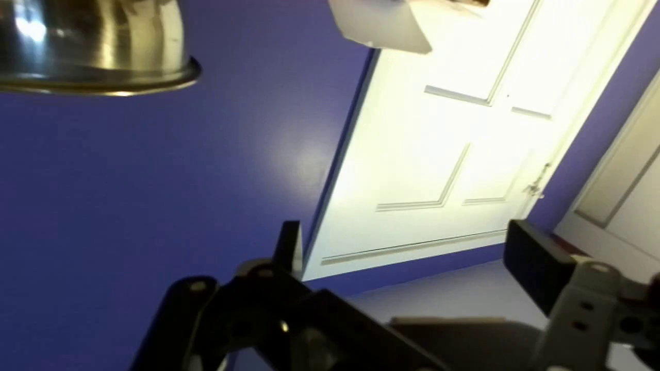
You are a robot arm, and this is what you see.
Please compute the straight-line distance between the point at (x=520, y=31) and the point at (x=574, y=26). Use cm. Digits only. 24.5
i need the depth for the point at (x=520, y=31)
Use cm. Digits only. 92.5
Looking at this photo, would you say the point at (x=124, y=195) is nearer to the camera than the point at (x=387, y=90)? Yes.
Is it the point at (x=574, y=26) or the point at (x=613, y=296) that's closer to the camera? point at (x=613, y=296)
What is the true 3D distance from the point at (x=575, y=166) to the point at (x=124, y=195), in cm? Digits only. 163.5
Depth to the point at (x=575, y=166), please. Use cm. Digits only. 154.6
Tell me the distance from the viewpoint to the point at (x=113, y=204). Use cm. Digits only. 54.0
